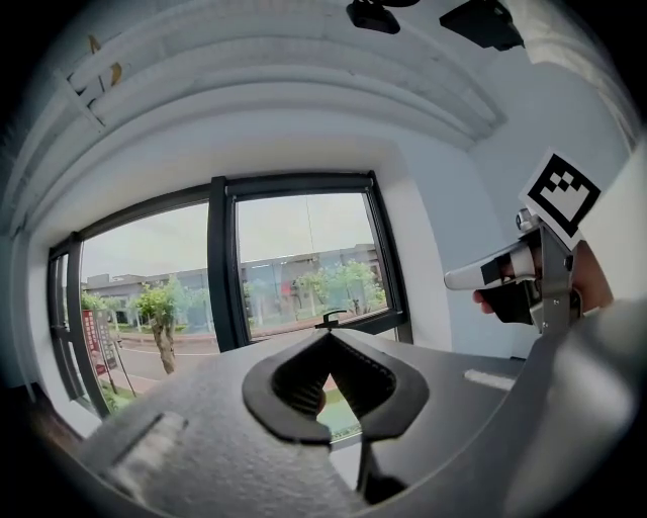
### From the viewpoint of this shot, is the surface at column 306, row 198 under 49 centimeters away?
no

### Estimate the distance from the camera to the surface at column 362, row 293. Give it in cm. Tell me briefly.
80.0 centimeters from the camera.

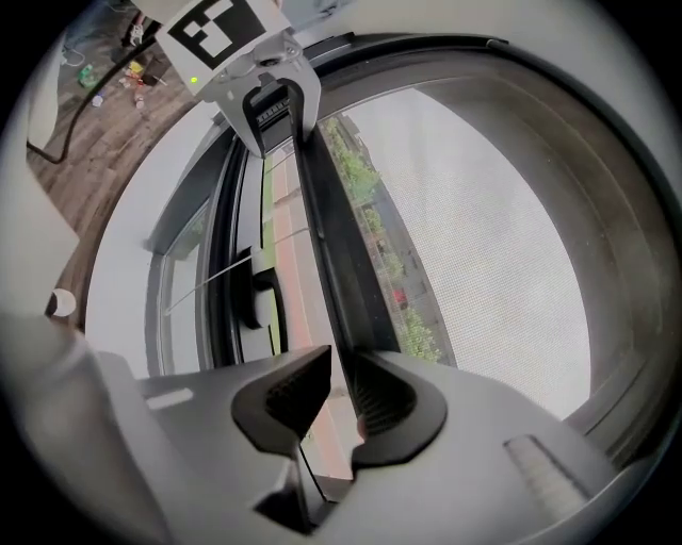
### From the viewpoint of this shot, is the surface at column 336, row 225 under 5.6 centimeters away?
no

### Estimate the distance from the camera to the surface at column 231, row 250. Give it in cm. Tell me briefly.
20.1 centimeters from the camera.

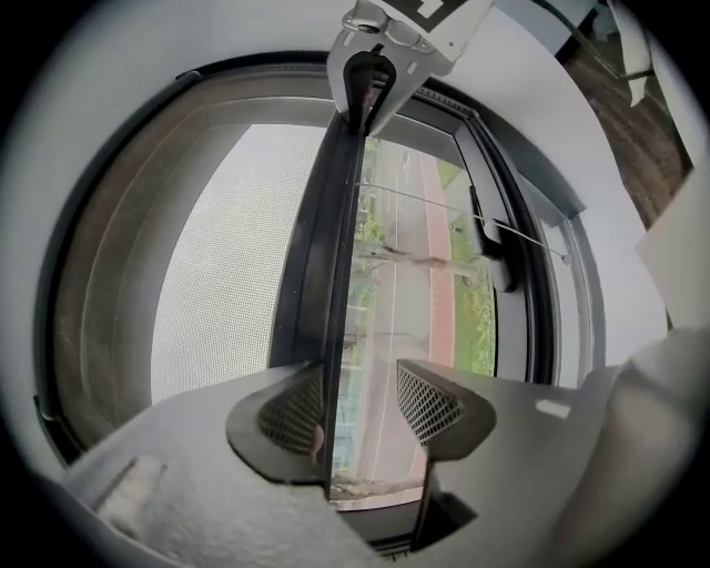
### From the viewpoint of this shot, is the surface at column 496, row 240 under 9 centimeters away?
no

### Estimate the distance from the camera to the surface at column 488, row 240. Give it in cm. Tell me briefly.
20.0 centimeters from the camera.

